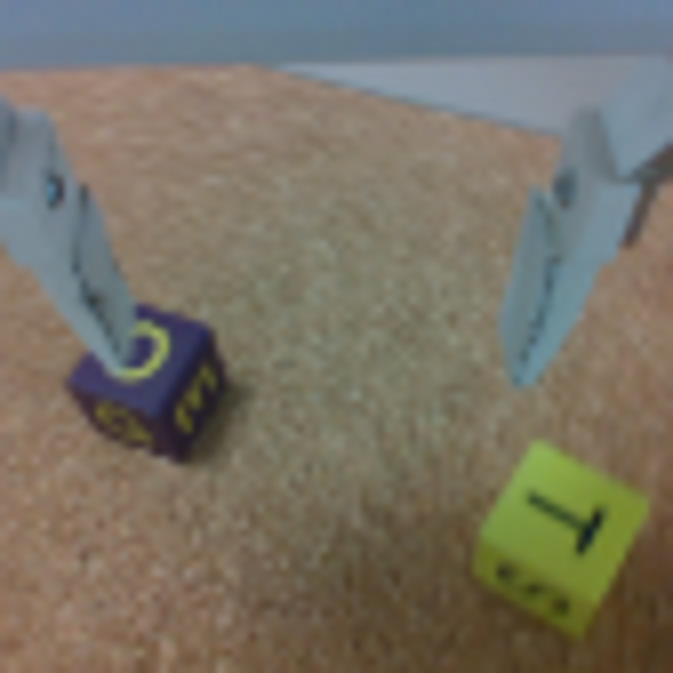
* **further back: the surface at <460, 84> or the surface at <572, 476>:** surface at <460, 84>
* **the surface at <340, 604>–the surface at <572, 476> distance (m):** 0.079
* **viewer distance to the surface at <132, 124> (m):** 0.382
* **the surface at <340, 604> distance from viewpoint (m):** 0.254
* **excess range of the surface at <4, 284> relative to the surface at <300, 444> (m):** 0.049
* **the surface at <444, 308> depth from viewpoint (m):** 0.313
